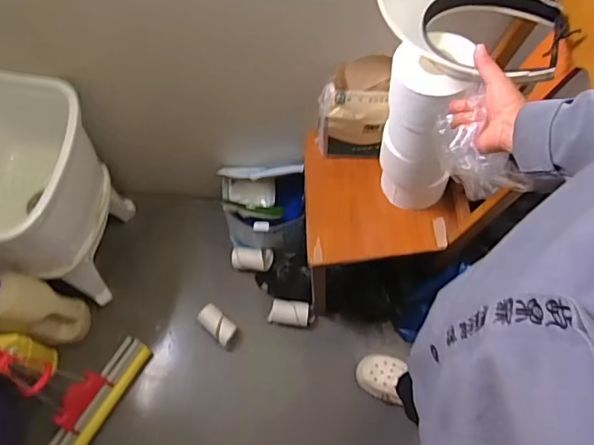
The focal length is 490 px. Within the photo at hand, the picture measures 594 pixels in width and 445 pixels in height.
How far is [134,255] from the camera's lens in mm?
1531

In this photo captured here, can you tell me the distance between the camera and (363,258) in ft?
3.447

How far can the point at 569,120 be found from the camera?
1.666 feet

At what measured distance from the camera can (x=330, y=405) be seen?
1337 millimetres

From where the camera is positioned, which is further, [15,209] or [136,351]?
[136,351]

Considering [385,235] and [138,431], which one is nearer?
[385,235]

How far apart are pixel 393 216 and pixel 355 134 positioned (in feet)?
0.667

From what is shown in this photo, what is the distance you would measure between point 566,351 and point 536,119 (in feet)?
1.171

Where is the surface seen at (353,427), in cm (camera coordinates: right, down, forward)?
(14.8, 54.6, 132.5)

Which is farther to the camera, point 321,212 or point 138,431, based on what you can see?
point 138,431

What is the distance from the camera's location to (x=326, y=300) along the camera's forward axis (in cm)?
135.0

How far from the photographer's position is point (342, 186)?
1.139m

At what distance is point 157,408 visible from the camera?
50.55 inches

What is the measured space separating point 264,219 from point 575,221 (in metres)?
1.006

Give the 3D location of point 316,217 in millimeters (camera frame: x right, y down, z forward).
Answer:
(42, -11, 1102)

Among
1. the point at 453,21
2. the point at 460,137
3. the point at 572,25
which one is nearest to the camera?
the point at 460,137

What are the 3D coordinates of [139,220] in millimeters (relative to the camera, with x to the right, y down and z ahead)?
(-500, -8, 1532)

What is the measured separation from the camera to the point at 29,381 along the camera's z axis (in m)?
1.052

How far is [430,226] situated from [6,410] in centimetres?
112.5

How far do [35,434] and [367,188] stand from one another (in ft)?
3.350

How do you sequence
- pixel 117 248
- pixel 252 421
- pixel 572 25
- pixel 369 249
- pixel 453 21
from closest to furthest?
pixel 572 25, pixel 453 21, pixel 369 249, pixel 252 421, pixel 117 248

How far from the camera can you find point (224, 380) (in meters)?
1.309

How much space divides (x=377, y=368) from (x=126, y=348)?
2.168 ft
